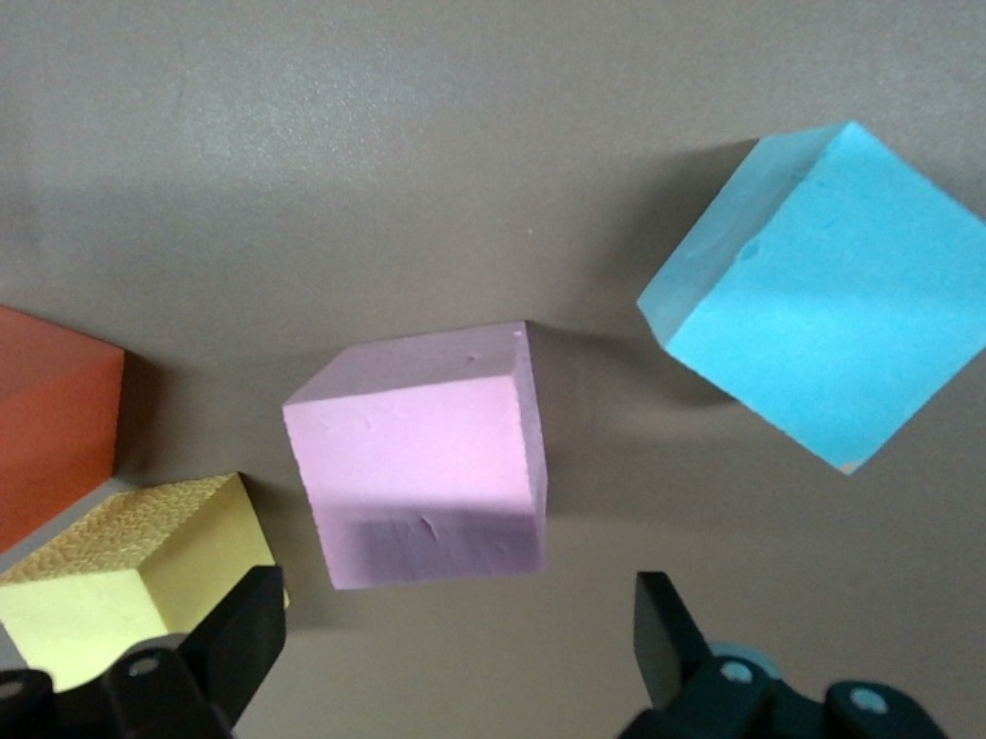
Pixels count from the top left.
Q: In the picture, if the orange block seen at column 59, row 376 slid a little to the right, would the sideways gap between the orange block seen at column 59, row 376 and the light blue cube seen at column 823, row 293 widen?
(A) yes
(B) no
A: (B)
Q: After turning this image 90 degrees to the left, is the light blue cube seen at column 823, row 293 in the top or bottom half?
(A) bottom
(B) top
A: (B)
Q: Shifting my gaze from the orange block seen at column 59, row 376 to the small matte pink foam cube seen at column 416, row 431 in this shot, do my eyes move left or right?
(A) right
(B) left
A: (A)
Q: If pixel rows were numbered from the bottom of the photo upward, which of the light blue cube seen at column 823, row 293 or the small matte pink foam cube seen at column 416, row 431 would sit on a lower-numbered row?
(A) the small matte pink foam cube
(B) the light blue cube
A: (A)
